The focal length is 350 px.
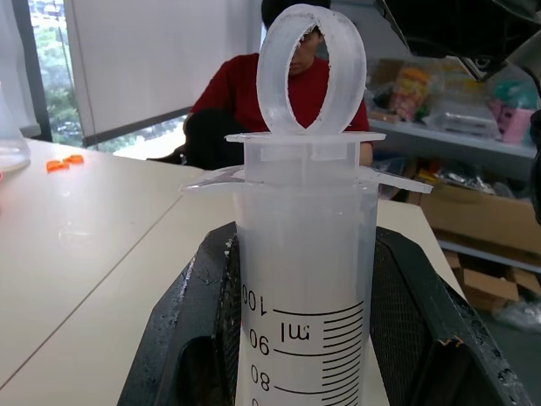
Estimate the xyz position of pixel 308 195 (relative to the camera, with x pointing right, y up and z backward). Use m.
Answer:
(0.008, 0.002, -0.074)

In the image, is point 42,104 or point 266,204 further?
point 42,104

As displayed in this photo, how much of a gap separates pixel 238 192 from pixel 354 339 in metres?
0.045

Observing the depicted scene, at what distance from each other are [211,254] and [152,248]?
13.92 inches

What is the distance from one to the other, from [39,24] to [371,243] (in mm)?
1063

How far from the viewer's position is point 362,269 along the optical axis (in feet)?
0.266

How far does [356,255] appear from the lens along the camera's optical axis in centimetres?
7.9

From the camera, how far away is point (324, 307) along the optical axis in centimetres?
7.9

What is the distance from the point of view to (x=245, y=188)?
80 mm

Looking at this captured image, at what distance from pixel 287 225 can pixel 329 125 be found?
25 mm

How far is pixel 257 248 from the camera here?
3.20 inches

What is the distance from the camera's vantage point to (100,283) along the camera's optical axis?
1.130 ft

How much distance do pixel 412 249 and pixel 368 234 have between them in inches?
0.43

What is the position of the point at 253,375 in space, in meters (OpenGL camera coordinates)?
(-0.004, -0.046, -0.089)

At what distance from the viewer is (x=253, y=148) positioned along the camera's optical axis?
0.080m

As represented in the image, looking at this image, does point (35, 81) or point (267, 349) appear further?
point (35, 81)

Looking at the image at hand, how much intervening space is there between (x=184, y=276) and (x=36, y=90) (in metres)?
1.019

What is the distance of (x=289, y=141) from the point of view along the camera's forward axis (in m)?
0.075

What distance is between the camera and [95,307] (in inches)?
12.40

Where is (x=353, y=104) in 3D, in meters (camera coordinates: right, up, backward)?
(0.019, 0.022, -0.077)
